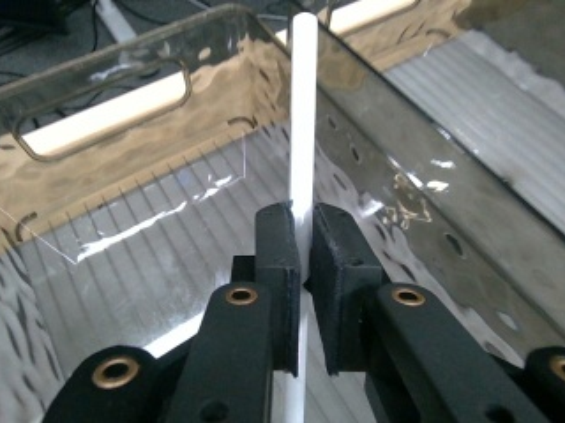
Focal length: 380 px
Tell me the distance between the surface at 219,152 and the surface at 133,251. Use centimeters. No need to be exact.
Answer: It's about 8 cm.
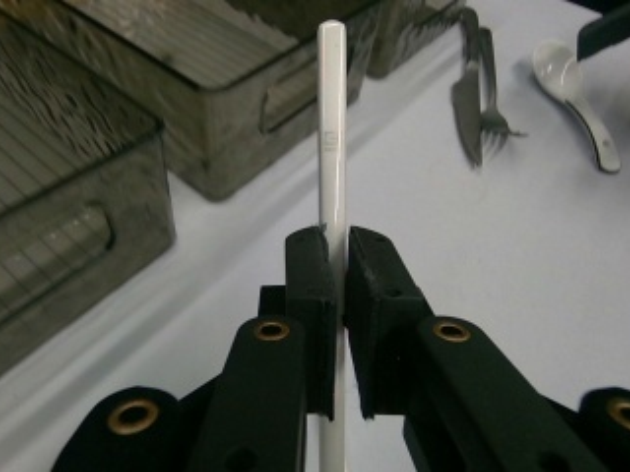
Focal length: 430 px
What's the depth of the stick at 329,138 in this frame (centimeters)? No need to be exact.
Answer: That's 11 cm.
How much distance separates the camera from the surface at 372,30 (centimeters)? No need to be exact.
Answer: It's about 27 cm away.
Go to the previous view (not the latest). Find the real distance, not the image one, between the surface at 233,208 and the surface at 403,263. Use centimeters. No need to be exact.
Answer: 10 cm or so.
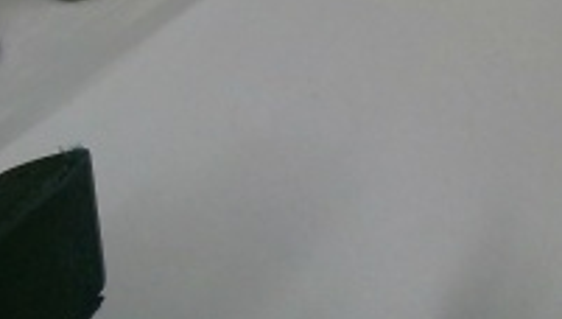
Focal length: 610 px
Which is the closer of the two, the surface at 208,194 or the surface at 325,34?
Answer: That's the surface at 208,194.
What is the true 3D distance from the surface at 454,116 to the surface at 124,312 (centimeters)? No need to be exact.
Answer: It's about 12 cm.
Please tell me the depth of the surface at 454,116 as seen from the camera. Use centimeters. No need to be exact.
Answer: Close to 20 cm.
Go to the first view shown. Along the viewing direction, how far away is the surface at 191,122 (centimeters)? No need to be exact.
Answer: It's 22 cm away.
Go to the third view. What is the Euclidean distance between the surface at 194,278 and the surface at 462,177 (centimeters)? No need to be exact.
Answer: Roughly 8 cm in a straight line.
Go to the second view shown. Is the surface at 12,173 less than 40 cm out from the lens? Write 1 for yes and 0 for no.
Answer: 1
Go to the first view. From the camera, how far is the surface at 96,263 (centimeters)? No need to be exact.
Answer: Its depth is about 20 cm.
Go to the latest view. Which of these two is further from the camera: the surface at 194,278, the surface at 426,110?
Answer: The surface at 426,110 is further away.
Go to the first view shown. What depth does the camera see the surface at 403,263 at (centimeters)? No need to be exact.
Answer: 17 cm, roughly.
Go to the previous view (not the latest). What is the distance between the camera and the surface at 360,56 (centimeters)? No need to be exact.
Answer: It's roughly 28 cm from the lens.
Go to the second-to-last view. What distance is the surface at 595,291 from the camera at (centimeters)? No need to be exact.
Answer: Somewhere near 25 cm.
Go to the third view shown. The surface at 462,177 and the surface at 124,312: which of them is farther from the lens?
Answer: the surface at 462,177
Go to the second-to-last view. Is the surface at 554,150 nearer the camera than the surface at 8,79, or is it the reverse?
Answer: The surface at 8,79 is the nearer one.
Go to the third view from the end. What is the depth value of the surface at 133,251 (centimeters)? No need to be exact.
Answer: It's 20 cm away.
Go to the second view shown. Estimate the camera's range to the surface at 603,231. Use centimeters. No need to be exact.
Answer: Somewhere near 28 cm.
